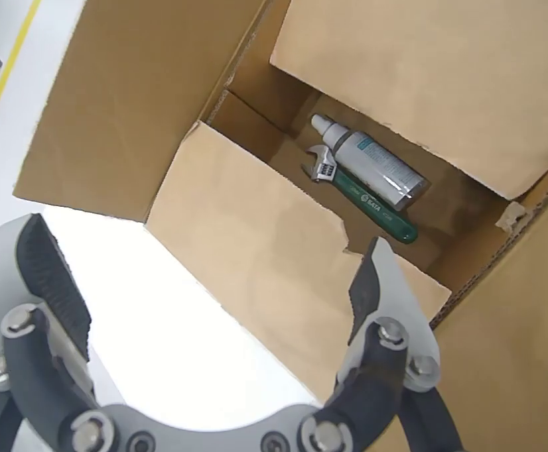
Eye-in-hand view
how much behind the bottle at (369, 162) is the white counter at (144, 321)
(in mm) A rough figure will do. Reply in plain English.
The white counter at (144, 321) sits 148 millimetres further back.
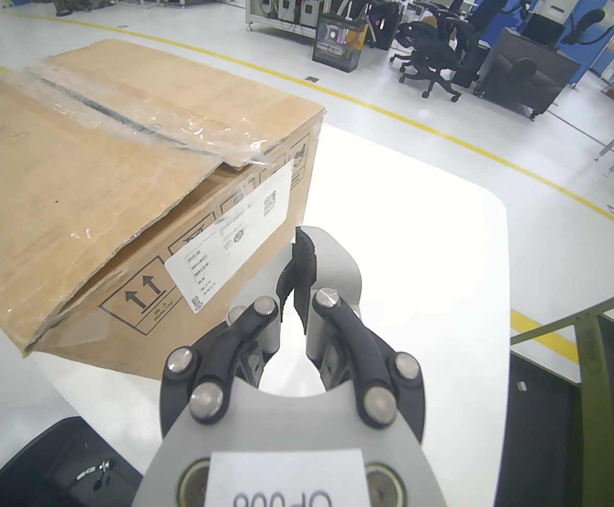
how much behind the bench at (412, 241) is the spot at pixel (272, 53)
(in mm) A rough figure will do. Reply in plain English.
The spot at pixel (272, 53) sits 1905 millimetres further back.
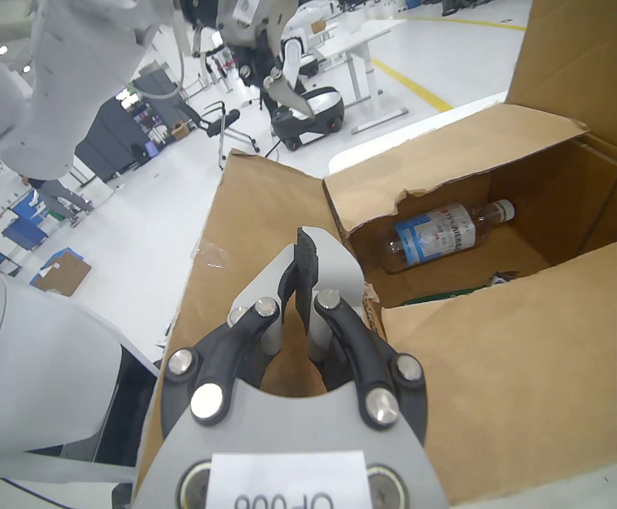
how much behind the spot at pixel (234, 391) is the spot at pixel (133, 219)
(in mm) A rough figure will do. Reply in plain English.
The spot at pixel (133, 219) sits 2585 millimetres further back.
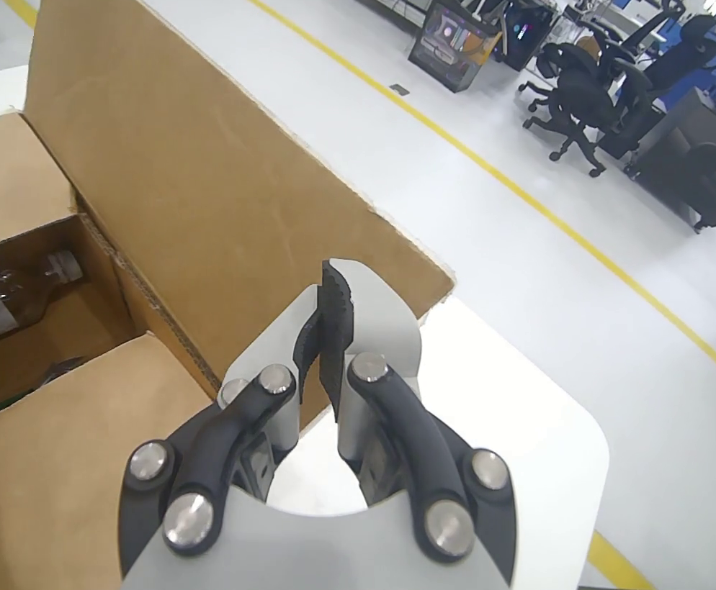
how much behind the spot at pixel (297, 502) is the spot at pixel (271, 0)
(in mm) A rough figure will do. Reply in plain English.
The spot at pixel (271, 0) sits 2065 millimetres further back.
